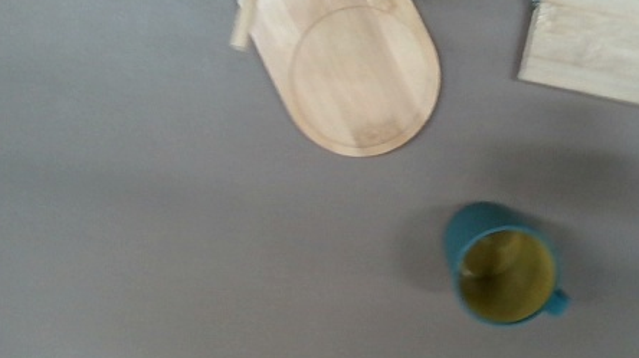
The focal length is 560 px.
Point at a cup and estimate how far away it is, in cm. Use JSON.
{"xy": [504, 266], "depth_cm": 52.1}
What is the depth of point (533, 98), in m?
0.497
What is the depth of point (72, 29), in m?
0.485
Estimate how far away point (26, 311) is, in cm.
54.0
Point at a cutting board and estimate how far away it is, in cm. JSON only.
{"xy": [597, 42], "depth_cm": 47.1}
